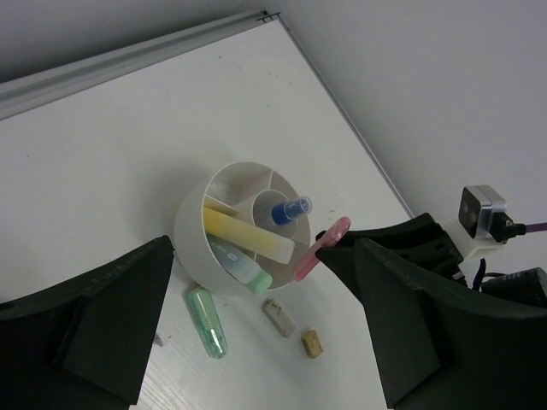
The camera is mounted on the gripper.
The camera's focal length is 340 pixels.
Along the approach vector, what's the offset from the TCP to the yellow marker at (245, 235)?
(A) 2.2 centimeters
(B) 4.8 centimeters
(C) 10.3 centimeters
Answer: (C) 10.3 centimeters
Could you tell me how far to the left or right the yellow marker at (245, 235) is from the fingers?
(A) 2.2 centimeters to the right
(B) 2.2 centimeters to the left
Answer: (B) 2.2 centimeters to the left
